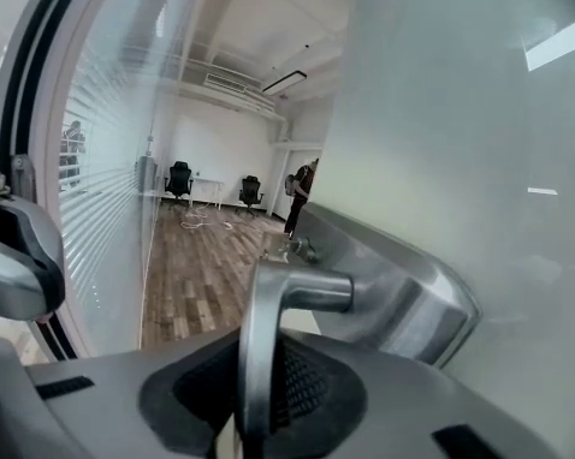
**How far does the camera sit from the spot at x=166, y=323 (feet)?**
It's 3.6ft away.

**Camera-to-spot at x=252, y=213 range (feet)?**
16.3ft, roughly.

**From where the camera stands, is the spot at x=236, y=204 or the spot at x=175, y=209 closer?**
The spot at x=175, y=209 is closest.

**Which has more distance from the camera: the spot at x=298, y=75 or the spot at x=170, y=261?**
The spot at x=298, y=75 is farther.

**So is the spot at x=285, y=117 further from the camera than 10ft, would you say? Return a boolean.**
true

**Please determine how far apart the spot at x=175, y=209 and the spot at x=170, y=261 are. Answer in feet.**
Close to 7.5ft.

